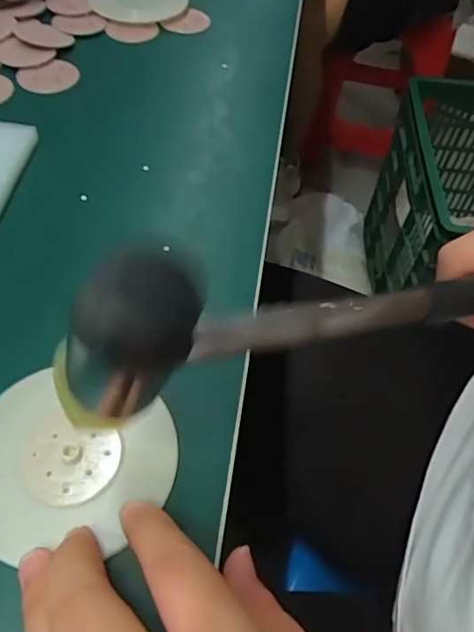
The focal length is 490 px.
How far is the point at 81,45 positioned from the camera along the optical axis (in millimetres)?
400

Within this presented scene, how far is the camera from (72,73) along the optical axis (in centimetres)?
37.0

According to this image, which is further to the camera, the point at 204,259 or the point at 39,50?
the point at 39,50

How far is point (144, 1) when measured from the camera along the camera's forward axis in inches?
17.31

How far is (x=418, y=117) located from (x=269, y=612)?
1.085 m

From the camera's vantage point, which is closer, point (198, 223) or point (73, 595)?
point (73, 595)

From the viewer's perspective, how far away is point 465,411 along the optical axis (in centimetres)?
34.0

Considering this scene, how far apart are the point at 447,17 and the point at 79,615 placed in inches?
50.43

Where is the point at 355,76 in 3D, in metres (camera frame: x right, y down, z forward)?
(0.358, -0.724, 1.485)

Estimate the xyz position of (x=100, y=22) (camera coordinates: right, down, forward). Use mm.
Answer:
(-116, -250, 419)

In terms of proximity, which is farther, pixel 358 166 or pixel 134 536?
pixel 358 166

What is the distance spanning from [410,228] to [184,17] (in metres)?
0.650

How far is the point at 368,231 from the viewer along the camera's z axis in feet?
4.241

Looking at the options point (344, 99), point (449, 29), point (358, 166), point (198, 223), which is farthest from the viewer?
point (344, 99)

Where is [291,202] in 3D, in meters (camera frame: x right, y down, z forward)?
(0.125, -0.261, 1.135)

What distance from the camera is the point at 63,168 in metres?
0.311

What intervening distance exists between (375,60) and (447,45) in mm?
294

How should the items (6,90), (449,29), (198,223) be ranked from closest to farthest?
1. (198,223)
2. (6,90)
3. (449,29)

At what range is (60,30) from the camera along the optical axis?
0.406m

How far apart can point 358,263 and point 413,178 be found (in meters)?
0.203

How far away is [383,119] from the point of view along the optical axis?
1667 millimetres

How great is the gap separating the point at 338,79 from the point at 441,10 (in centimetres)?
46.9

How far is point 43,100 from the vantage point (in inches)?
13.97
